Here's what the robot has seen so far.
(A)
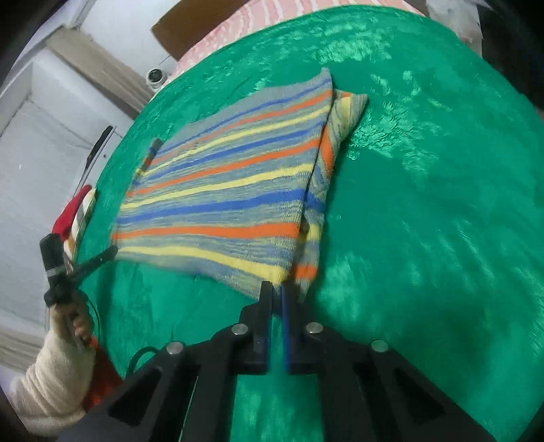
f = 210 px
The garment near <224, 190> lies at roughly 20.7 cm from the camera.
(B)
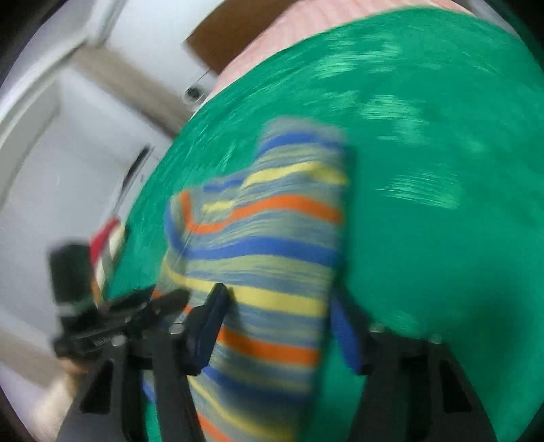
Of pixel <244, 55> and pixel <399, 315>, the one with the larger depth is pixel <244, 55>.
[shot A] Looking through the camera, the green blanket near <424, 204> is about 12.2 cm away.
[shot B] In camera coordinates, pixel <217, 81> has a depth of 133.8 cm.
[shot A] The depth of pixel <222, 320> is 16.0 cm.
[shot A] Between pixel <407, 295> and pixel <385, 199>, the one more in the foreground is pixel <407, 295>.
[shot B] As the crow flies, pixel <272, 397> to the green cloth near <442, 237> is 11.6 cm.
